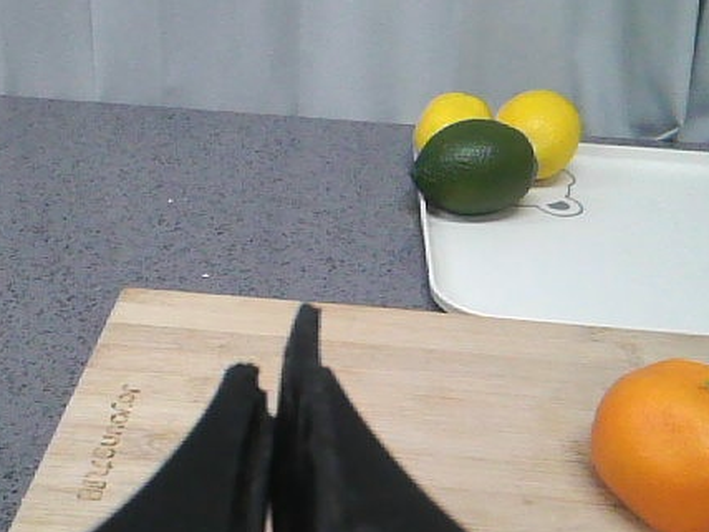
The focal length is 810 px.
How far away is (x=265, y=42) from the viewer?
715 mm

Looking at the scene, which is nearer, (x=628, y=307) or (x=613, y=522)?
(x=613, y=522)

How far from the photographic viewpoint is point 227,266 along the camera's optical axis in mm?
520

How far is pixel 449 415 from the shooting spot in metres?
0.40

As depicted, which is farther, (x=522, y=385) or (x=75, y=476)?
(x=522, y=385)

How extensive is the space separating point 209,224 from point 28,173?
161 millimetres

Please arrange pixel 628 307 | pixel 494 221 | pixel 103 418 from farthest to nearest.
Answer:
pixel 494 221 > pixel 628 307 > pixel 103 418

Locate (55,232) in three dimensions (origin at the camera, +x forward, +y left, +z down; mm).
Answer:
(536, 202, -22)

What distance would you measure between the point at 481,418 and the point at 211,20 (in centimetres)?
46.0

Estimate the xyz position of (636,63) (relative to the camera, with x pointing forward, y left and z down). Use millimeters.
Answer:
(726, -243, -176)

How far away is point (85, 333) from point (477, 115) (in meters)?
0.35

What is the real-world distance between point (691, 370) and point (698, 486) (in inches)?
2.02

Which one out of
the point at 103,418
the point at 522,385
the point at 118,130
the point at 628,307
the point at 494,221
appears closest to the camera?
the point at 103,418

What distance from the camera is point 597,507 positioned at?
1.167 feet

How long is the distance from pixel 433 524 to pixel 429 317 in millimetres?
381

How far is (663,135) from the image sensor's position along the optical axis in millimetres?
758

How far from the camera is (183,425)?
370mm

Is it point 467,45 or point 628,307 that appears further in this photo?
point 467,45

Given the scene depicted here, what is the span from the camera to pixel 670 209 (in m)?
0.64

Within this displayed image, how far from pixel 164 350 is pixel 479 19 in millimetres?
438

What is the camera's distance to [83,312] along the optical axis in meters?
0.46

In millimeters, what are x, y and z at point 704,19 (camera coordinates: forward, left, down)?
(705, -292, -207)

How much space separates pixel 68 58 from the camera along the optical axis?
28.24 inches
